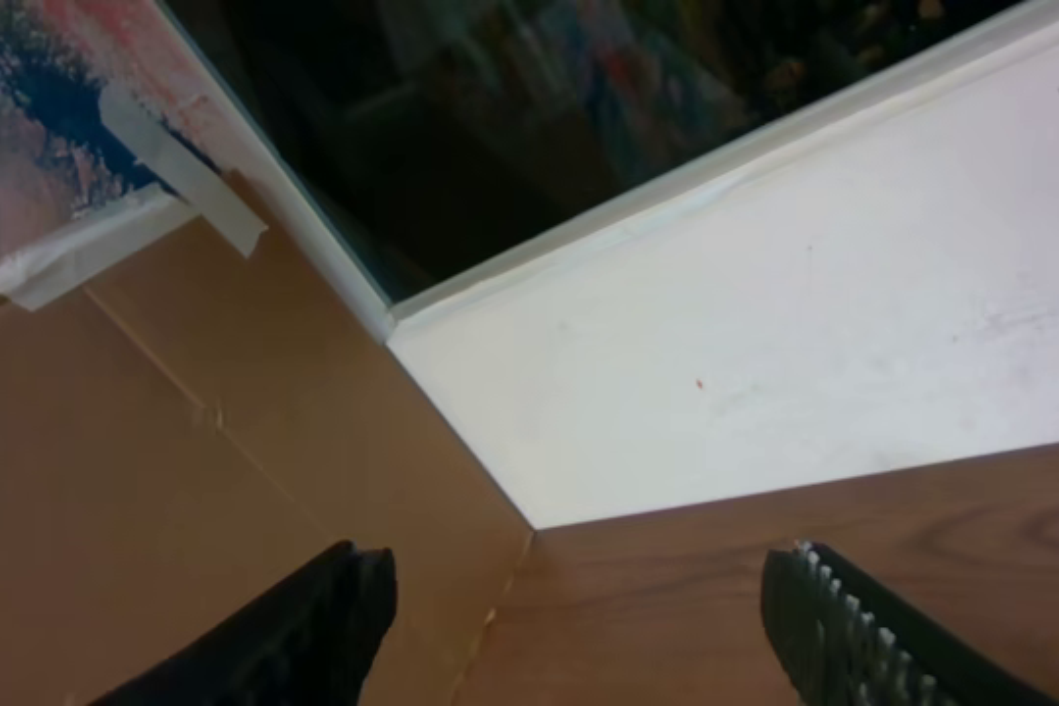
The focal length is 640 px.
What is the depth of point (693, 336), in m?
0.659
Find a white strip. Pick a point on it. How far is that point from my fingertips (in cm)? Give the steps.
Where the fingertips would meet: at (574, 580), depth ≈ 9.5 cm
White strip: at (42, 271), depth ≈ 53.0 cm
Ahead = object depth - fingertip depth = 53.0 - 9.5 = 43.5 cm
Right of the fingertips ≈ -45.3 cm
Down from the fingertips ≈ -10.4 cm
Straight-line distance = √(ahead² + right² + down²) = √(43.5² + (-45.3)² + (-10.4)²) = 63.7 cm
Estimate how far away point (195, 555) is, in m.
0.567
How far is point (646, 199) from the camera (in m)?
0.617
